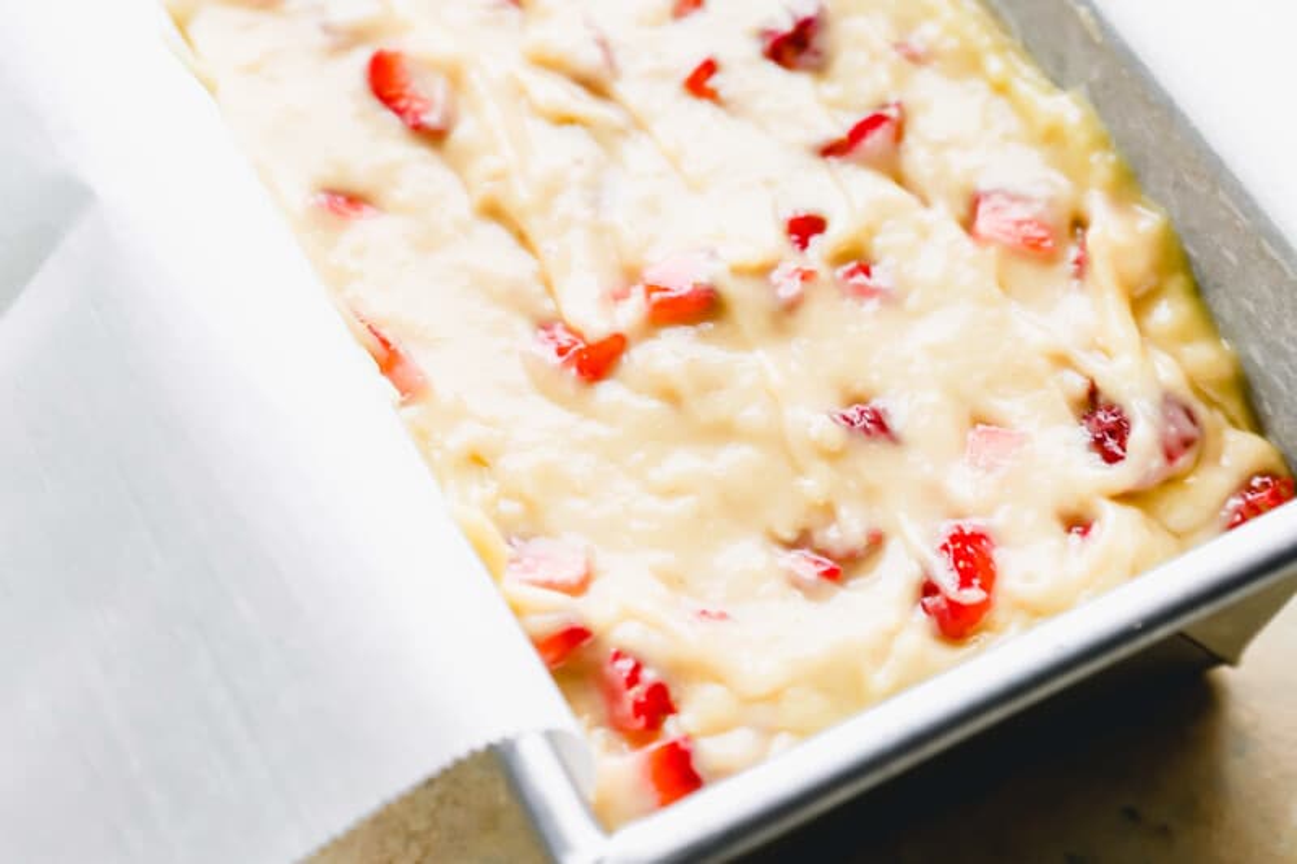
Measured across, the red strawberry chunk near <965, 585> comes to 9 millimetres.
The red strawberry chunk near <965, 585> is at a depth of 350 millimetres.
